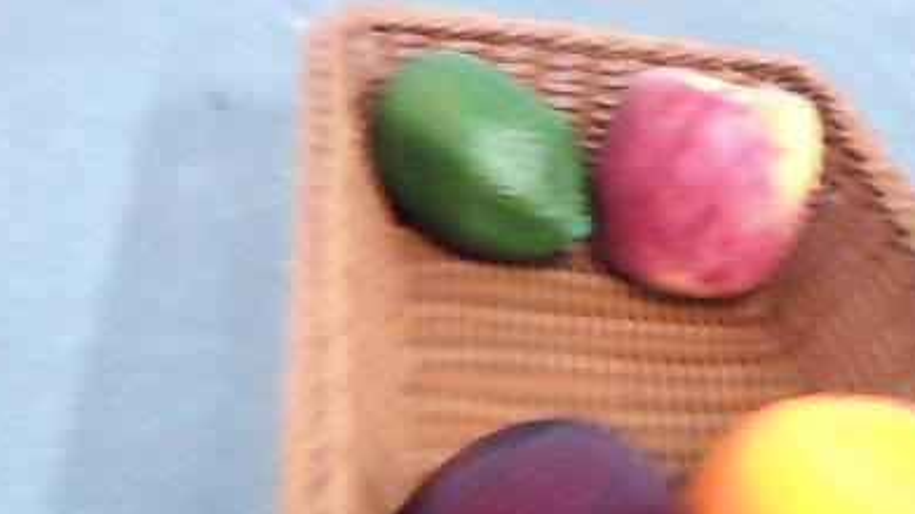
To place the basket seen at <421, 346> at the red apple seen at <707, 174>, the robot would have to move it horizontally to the right in the image.
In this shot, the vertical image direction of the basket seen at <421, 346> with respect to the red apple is down.
